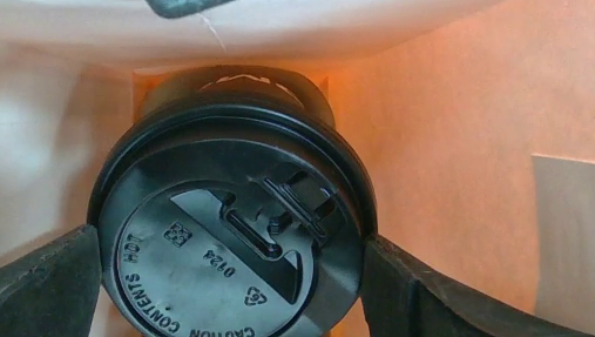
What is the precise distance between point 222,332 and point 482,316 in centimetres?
8.2

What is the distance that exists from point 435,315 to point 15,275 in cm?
8.2

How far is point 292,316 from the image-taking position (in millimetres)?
143

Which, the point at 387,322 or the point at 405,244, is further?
the point at 405,244

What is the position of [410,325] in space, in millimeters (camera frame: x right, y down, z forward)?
(22, 31, 100)

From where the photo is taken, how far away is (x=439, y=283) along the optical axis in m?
0.101

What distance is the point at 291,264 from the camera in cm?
14.3

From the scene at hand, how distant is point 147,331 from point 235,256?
0.034m

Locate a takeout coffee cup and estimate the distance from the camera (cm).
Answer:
(231,215), 14.1 cm

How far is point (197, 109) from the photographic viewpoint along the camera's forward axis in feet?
0.469

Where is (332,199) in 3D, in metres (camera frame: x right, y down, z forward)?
(0.009, 0.008, 0.141)

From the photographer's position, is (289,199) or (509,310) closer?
(509,310)

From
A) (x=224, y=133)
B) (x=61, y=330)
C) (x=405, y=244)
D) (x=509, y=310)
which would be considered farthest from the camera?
(x=405, y=244)

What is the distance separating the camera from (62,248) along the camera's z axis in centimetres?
11.6

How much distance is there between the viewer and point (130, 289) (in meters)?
0.140

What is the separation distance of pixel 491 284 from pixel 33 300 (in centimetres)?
11.6

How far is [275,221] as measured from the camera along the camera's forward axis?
14.2 centimetres

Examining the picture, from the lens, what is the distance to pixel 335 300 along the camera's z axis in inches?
5.62
